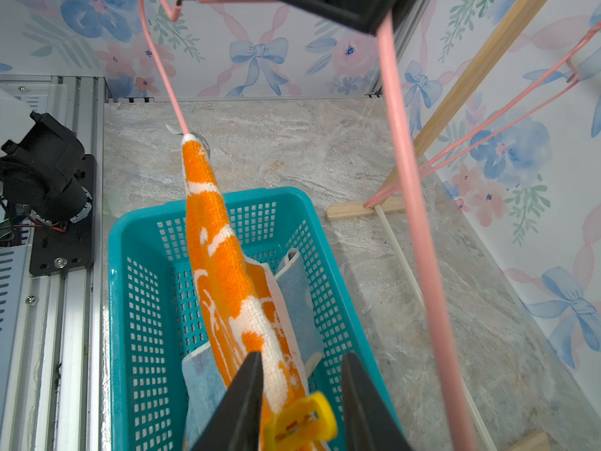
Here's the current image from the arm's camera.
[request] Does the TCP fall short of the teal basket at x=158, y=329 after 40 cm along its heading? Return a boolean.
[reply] False
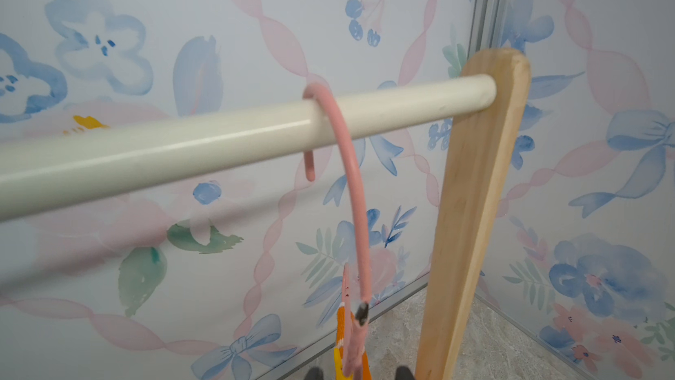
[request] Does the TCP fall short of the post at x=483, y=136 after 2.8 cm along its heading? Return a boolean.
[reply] True
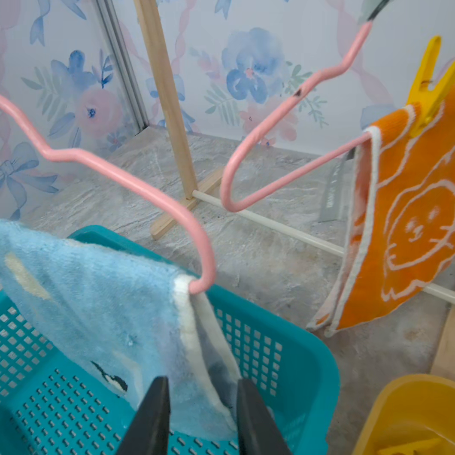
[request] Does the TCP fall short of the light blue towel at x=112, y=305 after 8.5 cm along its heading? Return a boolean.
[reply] False
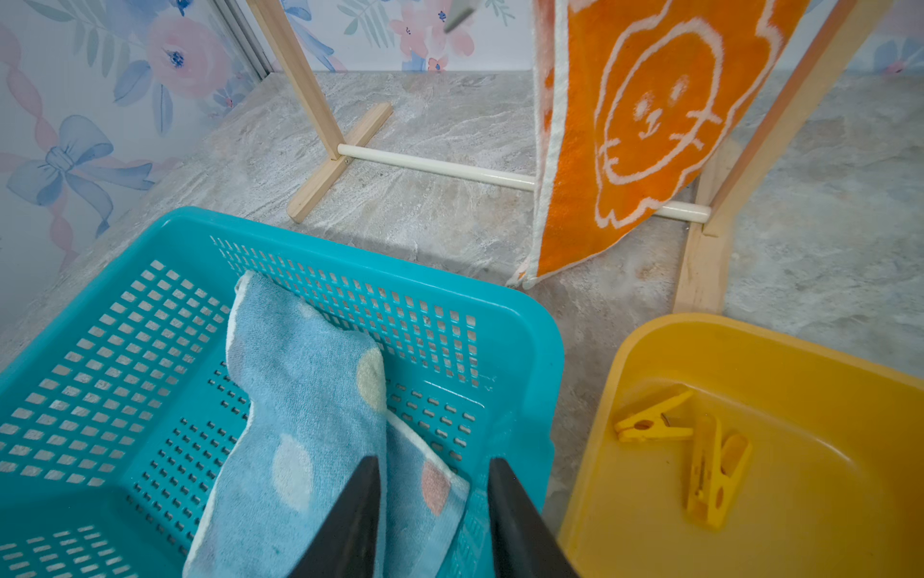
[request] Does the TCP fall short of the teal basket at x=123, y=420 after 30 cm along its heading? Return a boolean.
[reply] False
